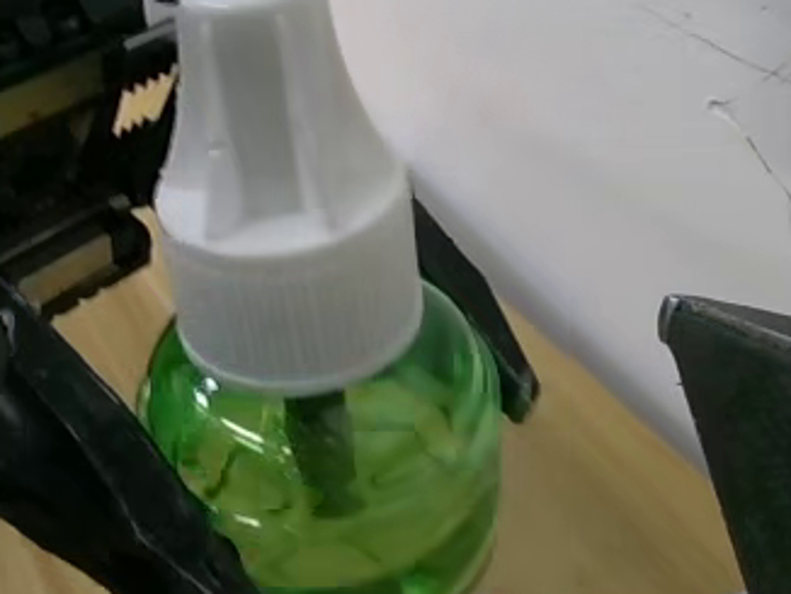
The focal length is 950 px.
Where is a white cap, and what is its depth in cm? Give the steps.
Location: (285, 195)
Opposite edges: (159, 195), (402, 166)
Size in pixels = sqrt((402 - 159)^2 + (195 - 166)^2) = 245 px
Real size: about 2.8 cm
Depth = focal length * real size / size in pixels = 950 * 2.8 / 245 = 10.9 cm
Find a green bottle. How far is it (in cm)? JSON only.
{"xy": [321, 396], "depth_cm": 11.0}
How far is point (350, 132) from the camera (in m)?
0.102
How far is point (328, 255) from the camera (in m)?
0.101
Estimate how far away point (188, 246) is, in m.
0.105
